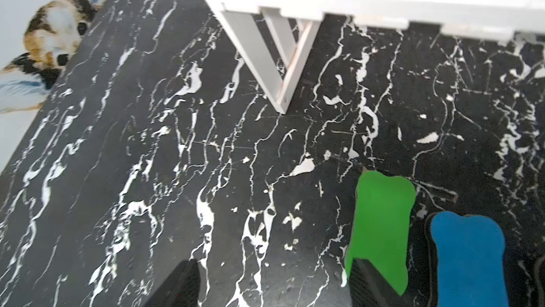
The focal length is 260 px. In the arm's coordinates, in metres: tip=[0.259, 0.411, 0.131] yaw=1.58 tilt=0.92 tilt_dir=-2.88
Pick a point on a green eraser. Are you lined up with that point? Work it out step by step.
Green eraser: pixel (384, 194)
Spot straight below the gripper: (329, 262)
Error right in the image ≈ 0.043 m
Error up in the image ≈ 0.041 m
Image right, in the arm's axes = (cos(yaw), sin(yaw)) = (cos(1.58), sin(1.58)) = (-0.009, 1.000)
Image up, in the arm's axes = (-sin(yaw), cos(yaw)) = (-1.000, -0.009)
Move = error right × image right + error up × image up = 0.043 × (-0.009, 1.000) + 0.041 × (-1.000, -0.009) = (-0.041, 0.043) m
Goal = tip + move = (0.259, 0.411) + (-0.041, 0.043) = (0.218, 0.454) m
Distance to move = √((-0.041)² + 0.043²) = 0.059 m
Lined up (within 0.02 m)? 0.059 ≥ 0.02, so no
